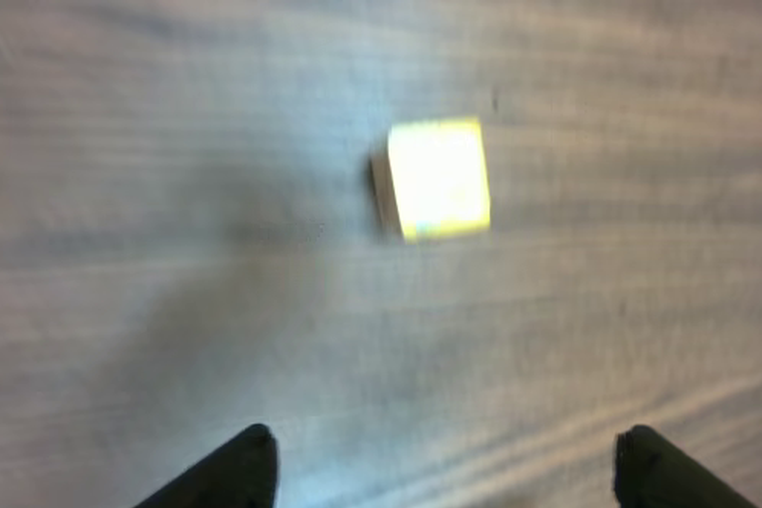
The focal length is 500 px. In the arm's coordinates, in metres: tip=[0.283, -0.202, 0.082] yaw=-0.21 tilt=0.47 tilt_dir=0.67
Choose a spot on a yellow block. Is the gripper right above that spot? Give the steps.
Yellow block: pixel (435, 152)
Where the gripper would land: (363, 344)
Error right in the picture ≈ 0.017 m
Error up in the picture ≈ 0.066 m
Picture right, in the arm's axes = (cos(yaw), sin(yaw)) = (cos(-0.21), sin(-0.21)) = (0.978, -0.208)
Picture up, in the arm's axes = (-sin(yaw), cos(yaw)) = (0.208, 0.978)
Move = error right × picture right + error up × picture up = 0.017 × (0.978, -0.208) + 0.066 × (0.208, 0.978) = (0.030, 0.061) m
Target = tip + move = (0.283, -0.202) + (0.030, 0.061) = (0.313, -0.141) m
Length of the move = √(0.030² + 0.061²) = 0.068 m
Lined up (within 0.02 m)? 0.068 ≥ 0.02, so no
